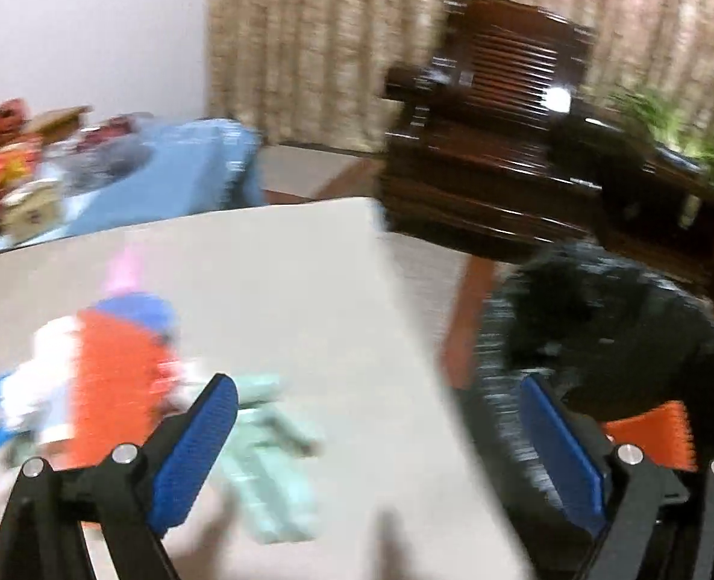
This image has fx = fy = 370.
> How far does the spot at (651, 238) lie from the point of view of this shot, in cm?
124.4 cm
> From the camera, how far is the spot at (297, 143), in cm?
219.9 cm
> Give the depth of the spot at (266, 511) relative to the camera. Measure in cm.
19.7 cm
